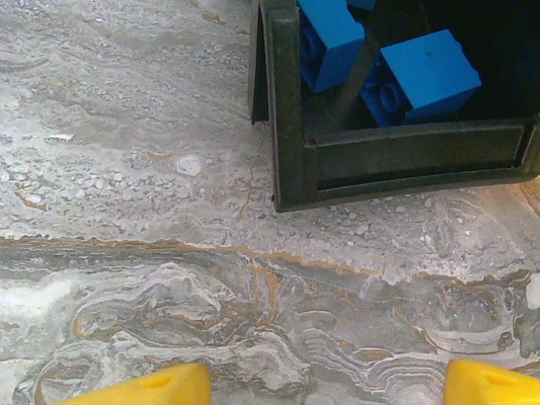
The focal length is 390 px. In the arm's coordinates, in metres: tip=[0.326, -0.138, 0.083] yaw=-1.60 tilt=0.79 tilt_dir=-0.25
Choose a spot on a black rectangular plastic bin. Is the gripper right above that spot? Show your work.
Black rectangular plastic bin: pixel (528, 46)
Going straight down, the gripper lands at: (287, 376)
Gap right in the image ≈ 0.087 m
Gap up in the image ≈ 0.129 m
Image right, in the arm's axes = (cos(yaw), sin(yaw)) = (cos(-1.60), sin(-1.60)) = (-0.029, -1.000)
Image up, in the arm's axes = (-sin(yaw), cos(yaw)) = (1.000, -0.029)
Move = gap right × image right + gap up × image up = 0.087 × (-0.029, -1.000) + 0.129 × (1.000, -0.029) = (0.126, -0.091) m
Target = tip + move = (0.326, -0.138) + (0.126, -0.091) = (0.452, -0.229) m
Length of the move = √(0.126² + (-0.091)²) = 0.155 m
Lined up (within 0.02 m)? 0.155 ≥ 0.02, so no
